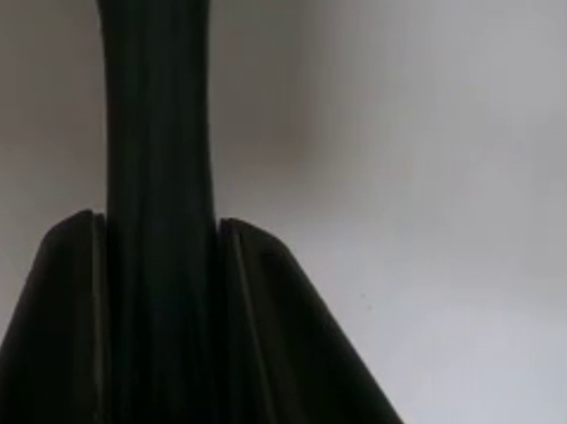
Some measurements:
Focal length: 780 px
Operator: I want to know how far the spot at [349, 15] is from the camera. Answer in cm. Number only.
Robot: 18.4
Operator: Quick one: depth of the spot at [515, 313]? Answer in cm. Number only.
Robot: 21.2
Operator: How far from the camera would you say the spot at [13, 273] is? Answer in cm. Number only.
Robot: 19.0
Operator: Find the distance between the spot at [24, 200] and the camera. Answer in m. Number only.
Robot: 0.188
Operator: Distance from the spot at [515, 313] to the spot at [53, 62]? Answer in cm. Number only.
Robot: 13.1
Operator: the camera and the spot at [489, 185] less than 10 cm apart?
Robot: No
